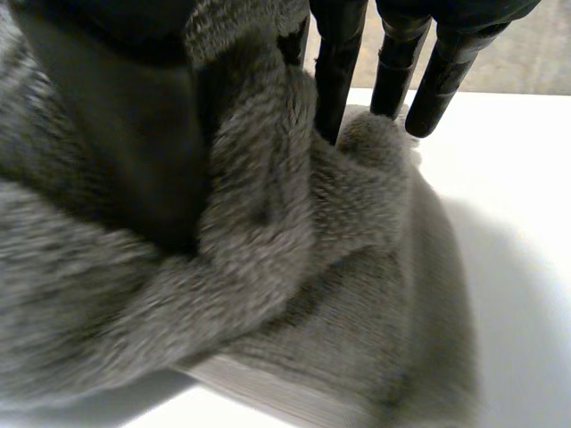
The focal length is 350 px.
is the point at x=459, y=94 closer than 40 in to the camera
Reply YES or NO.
YES
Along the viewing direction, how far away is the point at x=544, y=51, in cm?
around 47.6 cm
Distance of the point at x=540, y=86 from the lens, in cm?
around 49.1 cm
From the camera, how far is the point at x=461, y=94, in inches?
around 20.8 in
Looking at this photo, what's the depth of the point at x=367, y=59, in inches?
around 26.6 in
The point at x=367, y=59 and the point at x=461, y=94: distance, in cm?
around 21.8 cm
